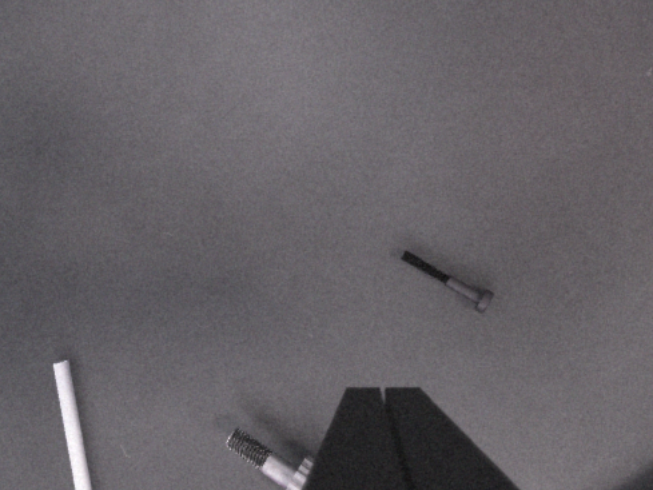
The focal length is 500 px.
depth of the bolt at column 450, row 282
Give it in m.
0.158 m
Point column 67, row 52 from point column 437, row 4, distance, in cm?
15.4 cm
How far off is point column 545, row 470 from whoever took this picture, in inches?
6.2 in
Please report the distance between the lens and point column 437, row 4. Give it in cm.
16.2 cm
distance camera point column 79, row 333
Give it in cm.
21.0 cm
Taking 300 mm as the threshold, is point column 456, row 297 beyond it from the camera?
no
